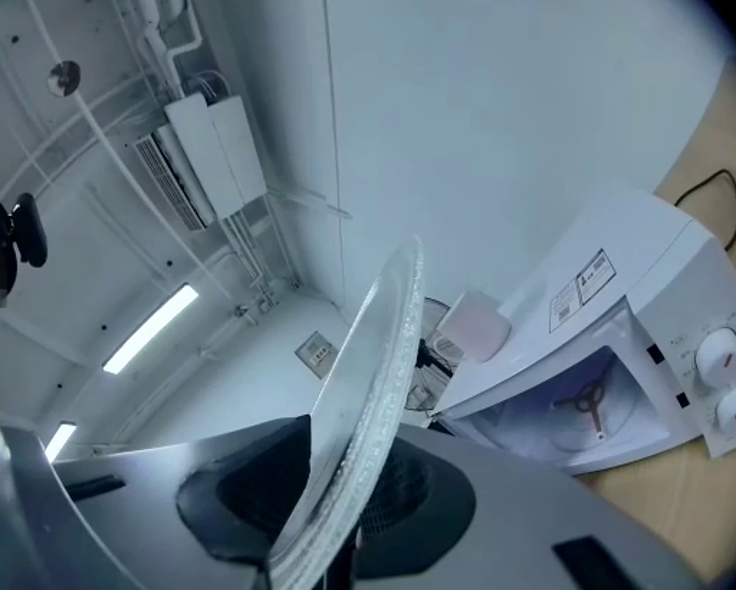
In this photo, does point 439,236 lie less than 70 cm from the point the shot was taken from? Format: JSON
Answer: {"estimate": false}
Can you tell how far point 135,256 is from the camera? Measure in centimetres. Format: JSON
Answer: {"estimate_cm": 130.7}
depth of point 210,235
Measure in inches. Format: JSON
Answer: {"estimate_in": 71.7}
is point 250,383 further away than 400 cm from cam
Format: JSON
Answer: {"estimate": false}
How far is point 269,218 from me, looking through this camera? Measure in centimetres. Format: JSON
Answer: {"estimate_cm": 223.9}
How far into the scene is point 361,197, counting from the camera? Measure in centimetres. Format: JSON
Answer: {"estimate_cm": 136.8}
